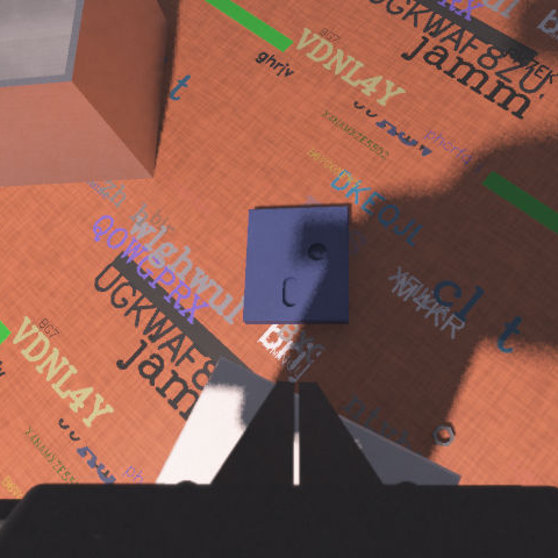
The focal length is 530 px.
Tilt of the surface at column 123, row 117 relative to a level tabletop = 90 deg
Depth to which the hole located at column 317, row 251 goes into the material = 0.6 centimeters
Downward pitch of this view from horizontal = 71 deg
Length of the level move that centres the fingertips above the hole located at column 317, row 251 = 8.9 centimeters
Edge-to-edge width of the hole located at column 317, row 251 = 1.1 centimeters
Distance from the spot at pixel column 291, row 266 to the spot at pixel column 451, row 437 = 12.3 centimeters
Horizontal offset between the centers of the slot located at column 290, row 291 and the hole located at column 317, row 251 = 2.8 centimeters
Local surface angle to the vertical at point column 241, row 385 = 90 deg
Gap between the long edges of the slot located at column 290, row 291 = 0.9 centimeters
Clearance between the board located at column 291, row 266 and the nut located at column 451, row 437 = 7.1 centimeters
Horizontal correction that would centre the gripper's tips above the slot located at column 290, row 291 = 7.0 centimeters
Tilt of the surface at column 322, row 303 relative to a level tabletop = 0 deg
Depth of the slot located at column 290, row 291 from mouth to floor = 0.5 centimeters
